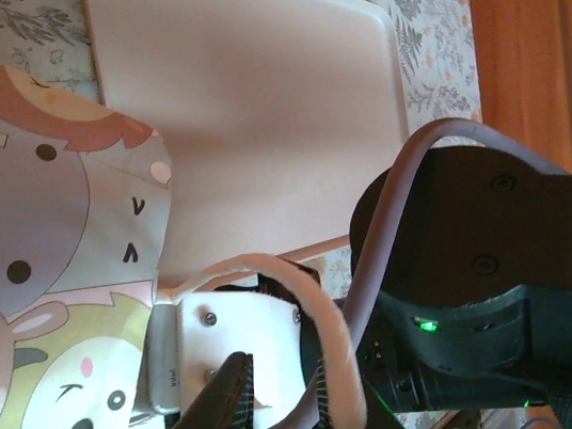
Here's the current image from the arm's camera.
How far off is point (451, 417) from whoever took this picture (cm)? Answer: 56.6 centimeters.
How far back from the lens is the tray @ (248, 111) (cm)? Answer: 36.9 centimeters.
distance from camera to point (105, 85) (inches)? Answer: 11.2 inches.
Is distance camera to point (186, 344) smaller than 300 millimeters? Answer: Yes.
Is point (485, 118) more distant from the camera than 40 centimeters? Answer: Yes.
